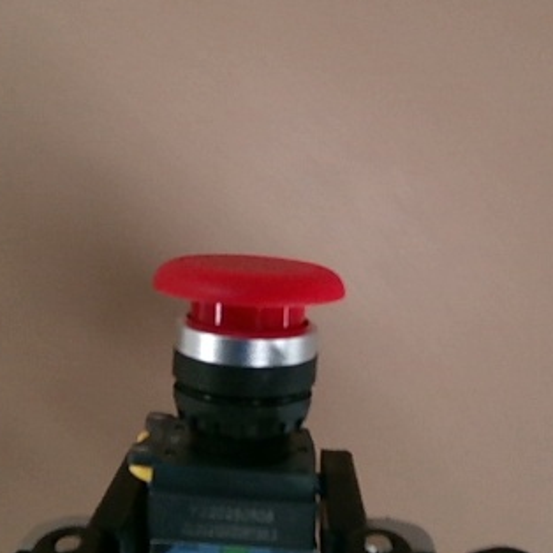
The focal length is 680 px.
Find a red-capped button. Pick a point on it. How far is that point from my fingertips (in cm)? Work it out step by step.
Where the fingertips would meet: pixel (243, 492), depth: about 16.4 cm
Red-capped button: pixel (242, 294), depth: about 13.0 cm
Ahead = object depth - fingertip depth = 13.0 - 16.4 = -3.4 cm
Right of the fingertips: about 0.2 cm
Down from the fingertips: about -5.0 cm
Distance = sqrt(ahead^2 + right^2 + down^2) = sqrt((-3.4)^2 + 0.2^2 + (-5.0)^2) = 6.0 cm
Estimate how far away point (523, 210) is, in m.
0.382
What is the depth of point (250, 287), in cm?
13.1
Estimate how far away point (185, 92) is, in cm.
36.6
